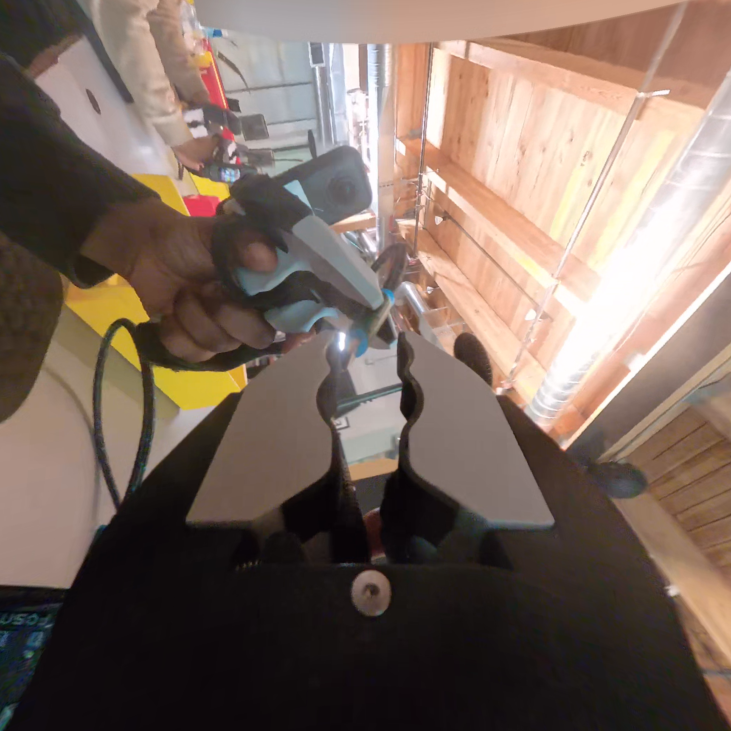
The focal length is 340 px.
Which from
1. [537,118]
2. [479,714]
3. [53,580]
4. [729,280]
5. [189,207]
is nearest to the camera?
[479,714]

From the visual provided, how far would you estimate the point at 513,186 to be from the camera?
11.407ft

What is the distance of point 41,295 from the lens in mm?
285

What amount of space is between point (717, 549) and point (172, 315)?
381.5 cm

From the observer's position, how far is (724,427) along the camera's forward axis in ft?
6.532

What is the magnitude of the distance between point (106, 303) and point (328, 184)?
0.860 feet

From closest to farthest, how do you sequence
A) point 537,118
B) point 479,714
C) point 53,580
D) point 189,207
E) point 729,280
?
point 479,714 → point 53,580 → point 189,207 → point 729,280 → point 537,118

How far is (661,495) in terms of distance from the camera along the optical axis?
2843 mm

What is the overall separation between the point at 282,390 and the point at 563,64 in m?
3.341

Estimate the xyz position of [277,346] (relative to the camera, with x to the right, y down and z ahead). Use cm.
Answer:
(-5.3, -1.2, 20.7)

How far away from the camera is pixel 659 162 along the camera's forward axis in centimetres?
216.7

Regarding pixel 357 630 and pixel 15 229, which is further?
pixel 15 229

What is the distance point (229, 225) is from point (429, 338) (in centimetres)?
452.7

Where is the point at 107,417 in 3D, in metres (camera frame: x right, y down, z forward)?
(-0.272, 0.054, 0.367)

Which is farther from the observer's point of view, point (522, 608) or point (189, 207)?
point (189, 207)

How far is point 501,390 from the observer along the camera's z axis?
13.168 ft

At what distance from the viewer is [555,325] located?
3467 mm

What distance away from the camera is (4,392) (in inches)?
9.07

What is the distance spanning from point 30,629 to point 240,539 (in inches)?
7.40

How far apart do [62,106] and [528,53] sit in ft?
11.014

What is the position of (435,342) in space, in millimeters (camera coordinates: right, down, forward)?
(909, -307, 4417)

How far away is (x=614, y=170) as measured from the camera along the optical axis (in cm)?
244.4

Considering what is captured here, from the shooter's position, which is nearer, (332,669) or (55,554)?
(332,669)
